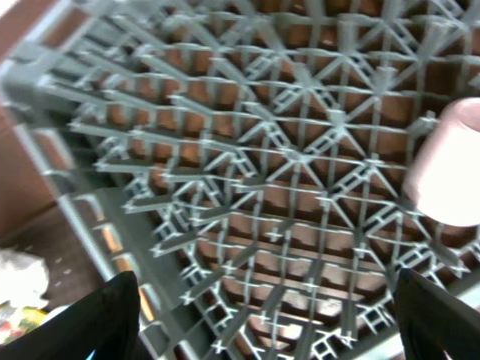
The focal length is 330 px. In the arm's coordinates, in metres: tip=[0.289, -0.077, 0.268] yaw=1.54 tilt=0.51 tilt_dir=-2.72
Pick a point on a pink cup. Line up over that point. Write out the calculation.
Pink cup: at (468, 159)
Going straight down, the gripper lands at: (330, 217)
Error right in the image ≈ 0.107 m
Error up in the image ≈ 0.053 m
Image right, in the arm's axes = (cos(yaw), sin(yaw)) = (cos(1.54), sin(1.54)) = (0.031, 1.000)
Image up, in the arm's axes = (-sin(yaw), cos(yaw)) = (-1.000, 0.031)
Move = error right * image right + error up * image up = 0.107 * (0.031, 1.000) + 0.053 * (-1.000, 0.031) = (-0.050, 0.109) m
New position = tip + move = (0.289, -0.077) + (-0.050, 0.109) = (0.239, 0.032) m
Distance to move = sqrt((-0.050)^2 + 0.109^2) = 0.120 m
Lined up to begin with (within 0.02 m)? 0.120 >= 0.02, so no
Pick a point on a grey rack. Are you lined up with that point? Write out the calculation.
Grey rack: at (252, 180)
Going straight down, the gripper lands at: (330, 217)
Error right in the image ≈ -0.086 m
Error up in the image ≈ 0.040 m
Image right, in the arm's axes = (cos(yaw), sin(yaw)) = (cos(1.54), sin(1.54)) = (0.031, 1.000)
Image up, in the arm's axes = (-sin(yaw), cos(yaw)) = (-1.000, 0.031)
Move = error right * image right + error up * image up = -0.086 * (0.031, 1.000) + 0.040 * (-1.000, 0.031) = (-0.043, -0.085) m
New position = tip + move = (0.289, -0.077) + (-0.043, -0.085) = (0.246, -0.162) m
Distance to move = sqrt((-0.043)^2 + (-0.085)^2) = 0.095 m
Lined up (within 0.02 m)? 0.095 >= 0.02, so no
